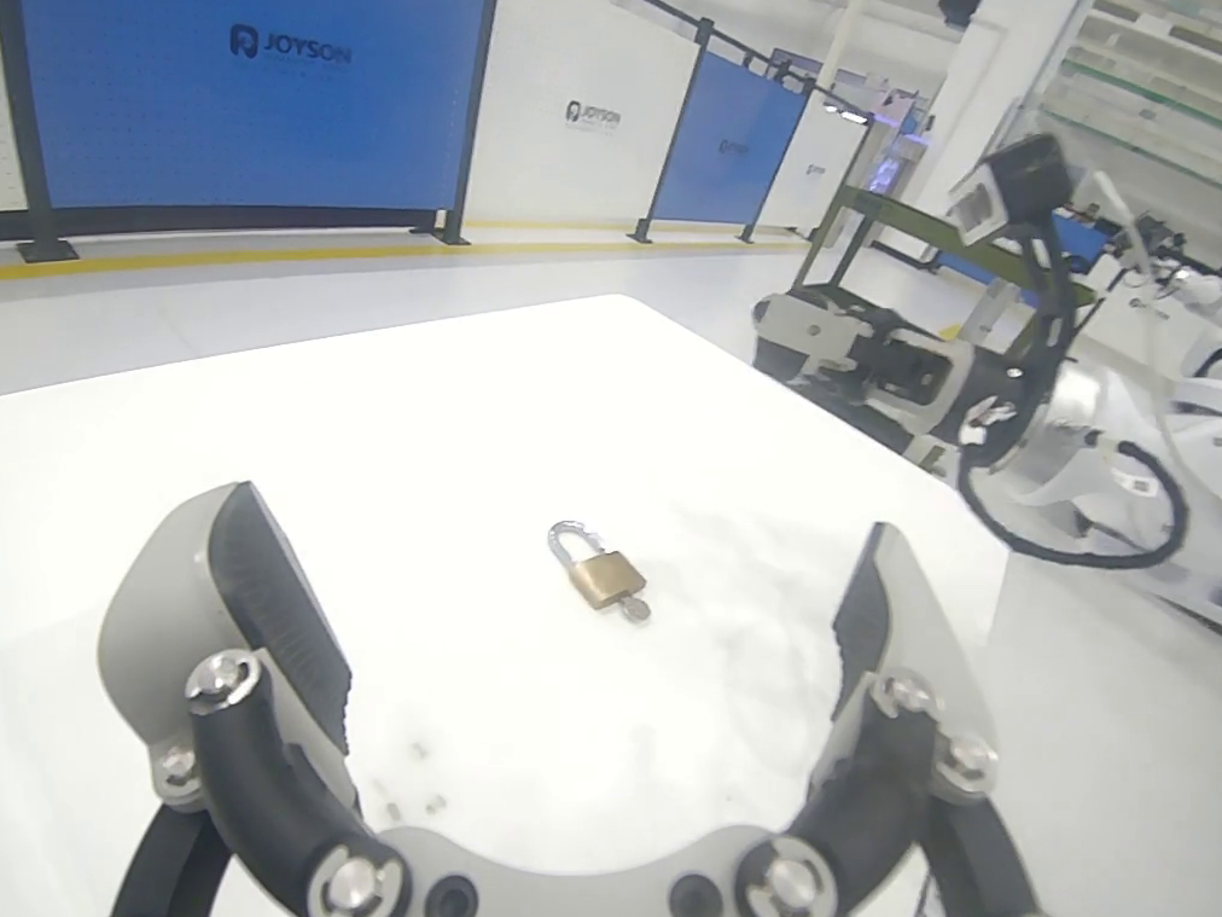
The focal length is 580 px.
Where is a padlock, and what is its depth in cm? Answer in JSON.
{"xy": [606, 578], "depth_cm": 38.2}
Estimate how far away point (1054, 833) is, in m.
1.136
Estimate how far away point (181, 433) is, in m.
0.369
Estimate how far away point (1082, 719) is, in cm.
143.4
